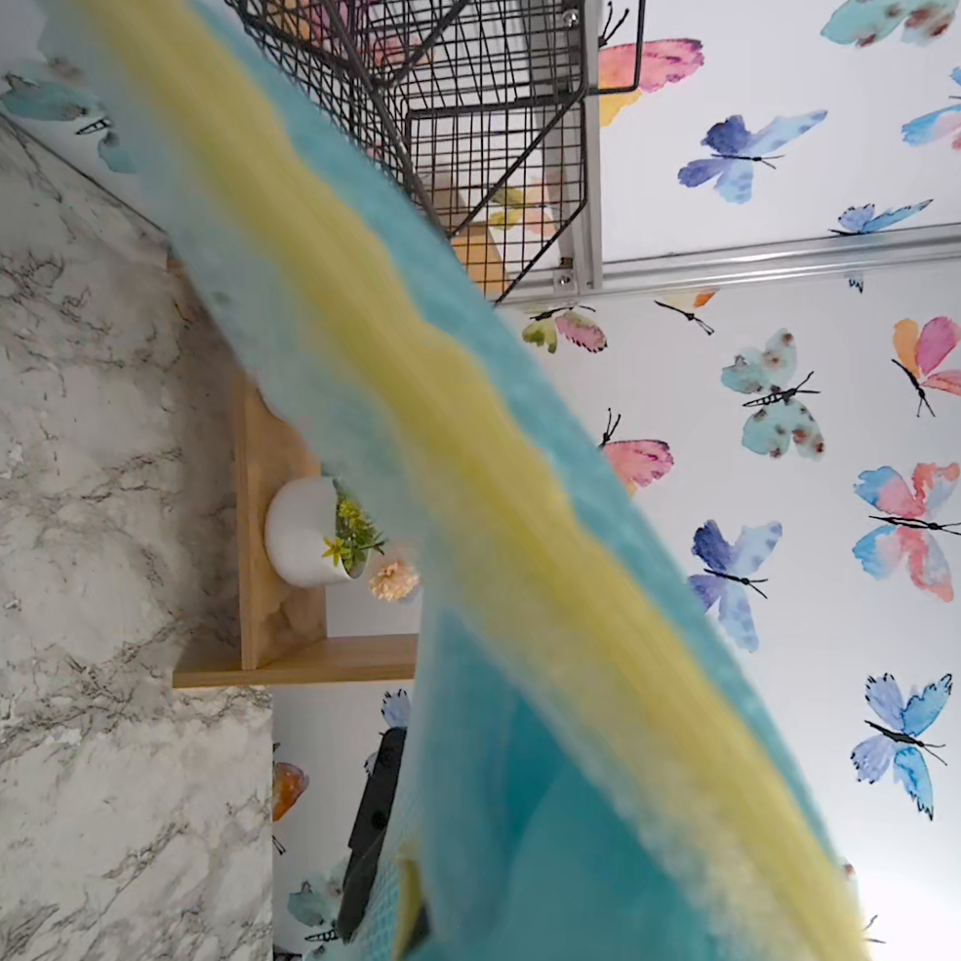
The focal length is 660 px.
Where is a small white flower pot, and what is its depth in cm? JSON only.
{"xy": [299, 522], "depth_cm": 58.4}
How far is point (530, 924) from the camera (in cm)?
6.4
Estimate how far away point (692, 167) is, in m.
0.632
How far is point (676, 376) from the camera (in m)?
0.803
